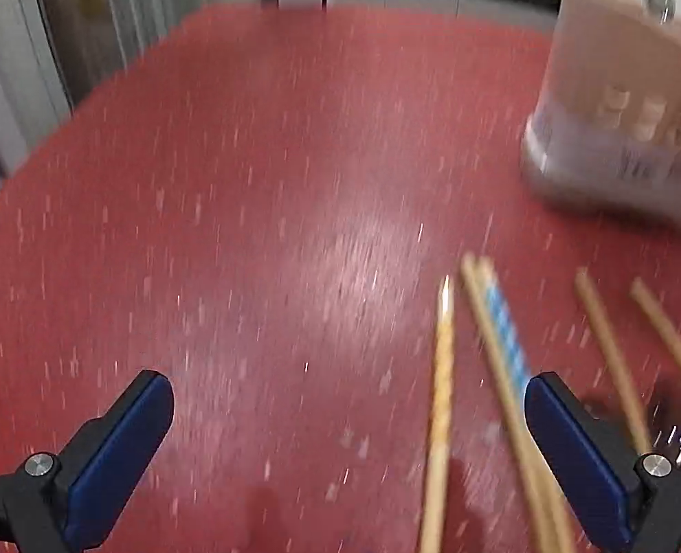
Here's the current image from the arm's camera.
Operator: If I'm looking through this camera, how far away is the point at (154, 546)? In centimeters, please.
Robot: about 13.0 centimetres
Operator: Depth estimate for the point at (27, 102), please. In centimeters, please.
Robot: about 76.9 centimetres
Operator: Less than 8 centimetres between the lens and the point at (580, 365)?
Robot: no
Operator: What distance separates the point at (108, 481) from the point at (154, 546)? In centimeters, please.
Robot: about 8.9 centimetres
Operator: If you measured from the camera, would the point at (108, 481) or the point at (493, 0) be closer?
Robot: the point at (108, 481)
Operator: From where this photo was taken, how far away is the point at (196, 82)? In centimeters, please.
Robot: about 35.6 centimetres
